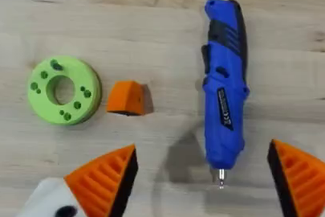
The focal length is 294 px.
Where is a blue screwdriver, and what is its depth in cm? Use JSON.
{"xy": [225, 83], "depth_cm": 34.2}
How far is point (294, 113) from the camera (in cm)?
38.0
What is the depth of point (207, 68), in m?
0.355
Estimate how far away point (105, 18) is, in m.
0.388
